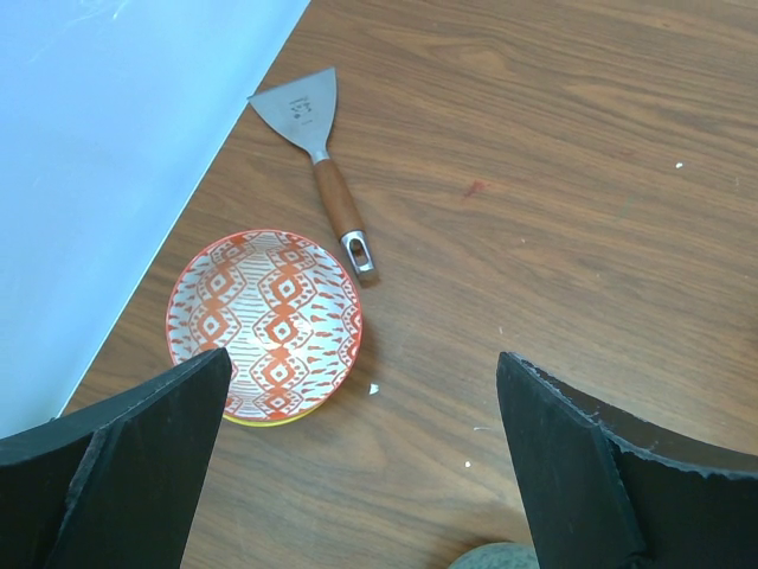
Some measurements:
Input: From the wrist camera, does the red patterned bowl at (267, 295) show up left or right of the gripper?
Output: Left.
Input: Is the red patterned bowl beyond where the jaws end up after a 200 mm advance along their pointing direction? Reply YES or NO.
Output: NO.
